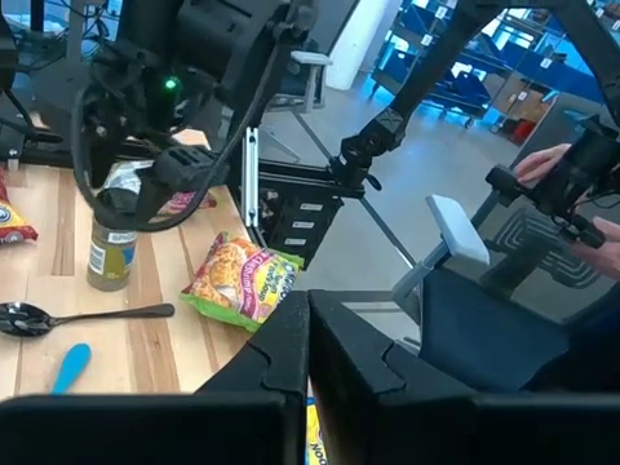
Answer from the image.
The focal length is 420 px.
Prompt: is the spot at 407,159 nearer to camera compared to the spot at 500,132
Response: yep

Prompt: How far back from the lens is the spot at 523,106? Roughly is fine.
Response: 5.1m

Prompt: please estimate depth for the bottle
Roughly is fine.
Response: 0.4m

